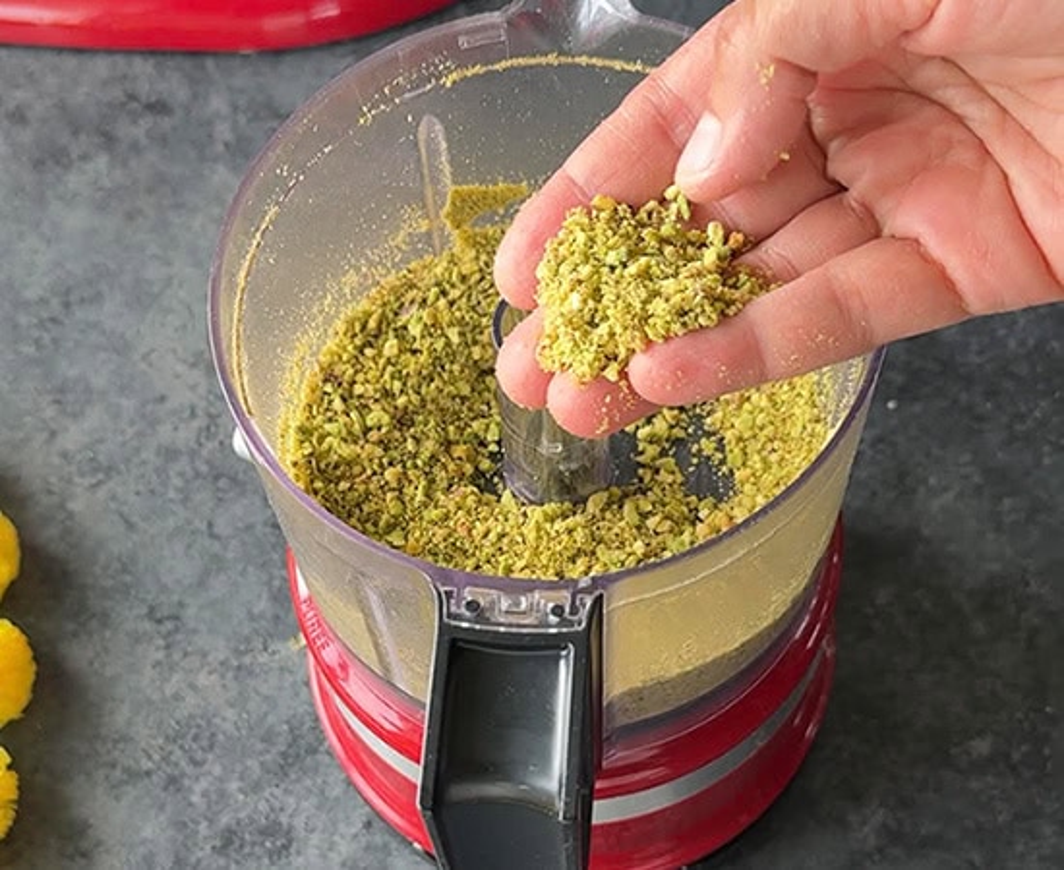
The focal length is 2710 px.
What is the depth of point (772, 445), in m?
0.668
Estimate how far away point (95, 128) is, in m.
0.825
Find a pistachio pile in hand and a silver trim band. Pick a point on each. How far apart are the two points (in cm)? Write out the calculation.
Pistachio pile in hand: at (635, 283), depth ≈ 60.9 cm
Silver trim band: at (633, 799), depth ≈ 65.8 cm
Offset across the image ≈ 12.3 cm
Depth offset = 65.8 − 60.9 = 4.9 cm
Straight-line distance = √(offset across the image² + depth offset²) = √(12.3² + 4.9²) = 13.2 cm
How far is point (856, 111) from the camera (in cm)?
64.8
